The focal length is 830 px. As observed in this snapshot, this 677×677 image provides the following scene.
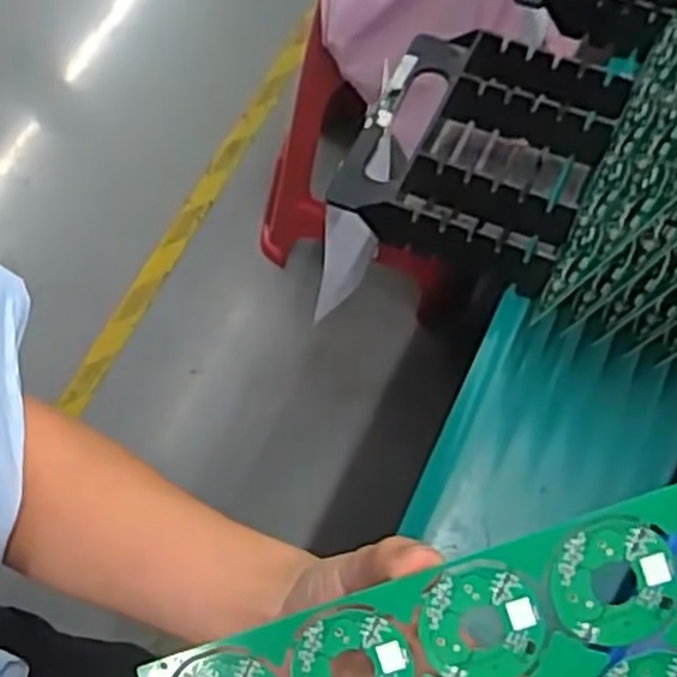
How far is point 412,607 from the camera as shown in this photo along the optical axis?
25.9cm

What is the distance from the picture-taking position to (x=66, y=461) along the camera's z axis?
41.1 cm

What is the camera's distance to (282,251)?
1.356 m

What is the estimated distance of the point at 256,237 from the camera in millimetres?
1447

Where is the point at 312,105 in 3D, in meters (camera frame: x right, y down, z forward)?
(-0.043, -0.285, 1.159)

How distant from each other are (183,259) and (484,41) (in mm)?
973

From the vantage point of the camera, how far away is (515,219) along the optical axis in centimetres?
48.5

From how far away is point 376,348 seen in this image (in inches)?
52.71

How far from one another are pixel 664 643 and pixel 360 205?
289 mm

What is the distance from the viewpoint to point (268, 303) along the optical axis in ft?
4.459

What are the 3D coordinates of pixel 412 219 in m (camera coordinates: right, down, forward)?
(0.035, -0.057, 0.466)

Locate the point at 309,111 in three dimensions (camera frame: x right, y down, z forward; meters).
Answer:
(-0.048, -0.280, 1.163)

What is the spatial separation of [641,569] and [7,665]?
408mm

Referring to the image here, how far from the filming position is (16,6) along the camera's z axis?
69.78 inches

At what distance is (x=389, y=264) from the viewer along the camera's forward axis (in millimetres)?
1322

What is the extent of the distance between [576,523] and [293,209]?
3.482ft

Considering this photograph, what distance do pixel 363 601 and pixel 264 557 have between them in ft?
0.431

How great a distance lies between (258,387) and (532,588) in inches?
39.43
